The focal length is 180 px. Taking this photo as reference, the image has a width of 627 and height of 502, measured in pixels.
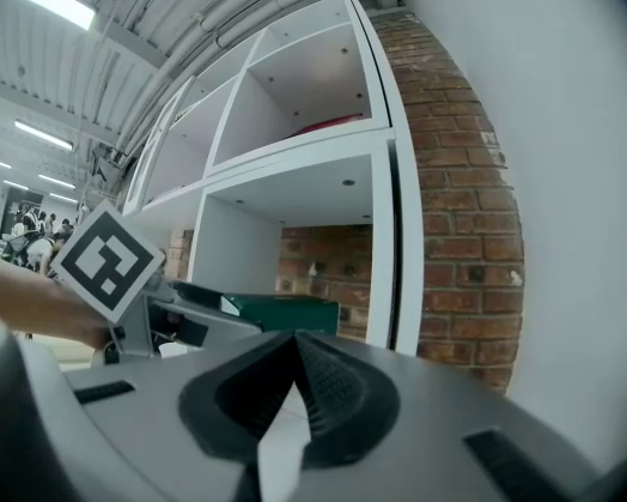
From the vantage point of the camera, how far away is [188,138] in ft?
1.694

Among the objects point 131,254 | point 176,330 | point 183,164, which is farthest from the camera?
point 183,164

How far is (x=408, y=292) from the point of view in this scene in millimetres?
129

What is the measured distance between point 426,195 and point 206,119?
2.260ft

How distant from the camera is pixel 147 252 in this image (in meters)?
0.098

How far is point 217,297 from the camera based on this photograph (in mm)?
233

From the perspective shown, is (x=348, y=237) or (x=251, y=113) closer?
(x=251, y=113)

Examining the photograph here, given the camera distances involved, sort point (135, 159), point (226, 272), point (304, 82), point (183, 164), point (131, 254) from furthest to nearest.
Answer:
point (135, 159), point (183, 164), point (304, 82), point (226, 272), point (131, 254)

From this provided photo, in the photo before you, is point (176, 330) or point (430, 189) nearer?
point (176, 330)

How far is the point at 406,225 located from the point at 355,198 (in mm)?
127

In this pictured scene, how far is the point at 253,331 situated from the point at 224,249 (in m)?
0.190

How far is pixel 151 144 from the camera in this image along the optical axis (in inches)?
19.68

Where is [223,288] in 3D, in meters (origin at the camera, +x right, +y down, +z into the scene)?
(-0.161, 0.068, 0.296)

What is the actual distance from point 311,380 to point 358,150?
0.185 m

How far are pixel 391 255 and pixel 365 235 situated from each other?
330mm

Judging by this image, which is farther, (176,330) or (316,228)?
(316,228)

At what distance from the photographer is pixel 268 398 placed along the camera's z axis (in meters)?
0.078

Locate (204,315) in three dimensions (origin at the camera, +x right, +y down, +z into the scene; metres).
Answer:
(-0.089, 0.055, 0.128)

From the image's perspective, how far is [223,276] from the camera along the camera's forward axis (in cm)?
29.6

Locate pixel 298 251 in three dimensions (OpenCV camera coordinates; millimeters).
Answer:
(-43, 0, 527)

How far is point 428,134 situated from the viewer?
16.33 inches

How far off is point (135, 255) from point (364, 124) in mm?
234

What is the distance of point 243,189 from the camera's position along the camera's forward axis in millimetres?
242
